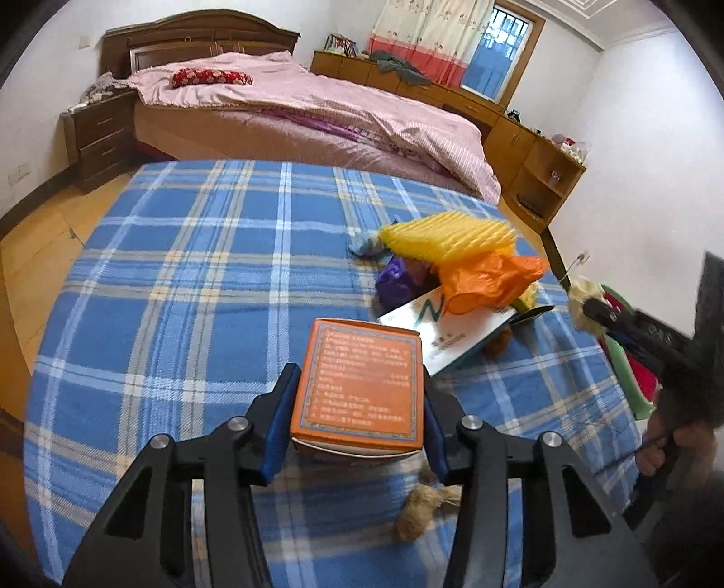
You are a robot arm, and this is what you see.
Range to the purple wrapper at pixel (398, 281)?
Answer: Roughly 18.6 cm
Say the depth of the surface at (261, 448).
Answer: Roughly 6.4 cm
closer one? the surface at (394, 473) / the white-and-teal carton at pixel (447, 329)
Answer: The surface at (394, 473)
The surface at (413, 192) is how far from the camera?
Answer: Roughly 35.9 cm
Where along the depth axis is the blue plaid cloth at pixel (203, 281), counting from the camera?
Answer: Roughly 17.1 cm
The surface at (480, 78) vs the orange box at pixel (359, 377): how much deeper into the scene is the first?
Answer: Roughly 221.8 cm
